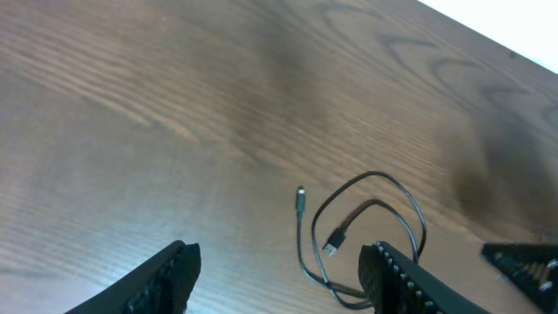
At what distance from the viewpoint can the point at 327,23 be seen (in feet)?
1.359

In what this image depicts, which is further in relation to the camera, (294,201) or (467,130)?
(467,130)

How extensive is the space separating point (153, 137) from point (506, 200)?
536 millimetres

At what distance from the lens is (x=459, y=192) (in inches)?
16.96

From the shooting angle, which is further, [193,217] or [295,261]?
[295,261]

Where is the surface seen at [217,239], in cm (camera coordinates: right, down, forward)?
(-7.5, 9.7, 33.4)

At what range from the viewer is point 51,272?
0.952 ft

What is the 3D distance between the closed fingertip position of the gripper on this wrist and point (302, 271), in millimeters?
282

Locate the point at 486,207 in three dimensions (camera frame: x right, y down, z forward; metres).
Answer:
(0.322, 0.078, 0.440)

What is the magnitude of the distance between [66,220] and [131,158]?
91mm

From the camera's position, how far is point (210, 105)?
0.355 meters

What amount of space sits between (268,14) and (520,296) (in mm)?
566

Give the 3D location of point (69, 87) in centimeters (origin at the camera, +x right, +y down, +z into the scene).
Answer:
(-24.1, -7.9, 31.8)

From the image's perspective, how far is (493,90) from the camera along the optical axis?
0.479m

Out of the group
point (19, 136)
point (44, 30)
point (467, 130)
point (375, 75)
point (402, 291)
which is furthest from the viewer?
point (467, 130)

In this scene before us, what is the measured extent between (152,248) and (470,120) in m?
0.500

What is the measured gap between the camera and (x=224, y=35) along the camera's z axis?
373mm

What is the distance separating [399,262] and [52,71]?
0.397 metres

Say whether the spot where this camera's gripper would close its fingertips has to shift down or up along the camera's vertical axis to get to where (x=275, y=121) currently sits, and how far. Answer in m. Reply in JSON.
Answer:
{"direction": "up", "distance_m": 0.081}

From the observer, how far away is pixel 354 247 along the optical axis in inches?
14.78

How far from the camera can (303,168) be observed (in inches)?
14.71

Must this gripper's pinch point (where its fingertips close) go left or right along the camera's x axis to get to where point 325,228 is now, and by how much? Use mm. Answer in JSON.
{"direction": "right", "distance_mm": 59}

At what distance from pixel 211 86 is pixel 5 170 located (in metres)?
0.234

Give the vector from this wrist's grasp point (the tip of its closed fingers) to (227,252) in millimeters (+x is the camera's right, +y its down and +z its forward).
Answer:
(-63, 79, 240)

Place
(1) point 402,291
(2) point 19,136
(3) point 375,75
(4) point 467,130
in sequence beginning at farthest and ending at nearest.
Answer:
(4) point 467,130, (3) point 375,75, (2) point 19,136, (1) point 402,291

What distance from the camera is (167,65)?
349mm
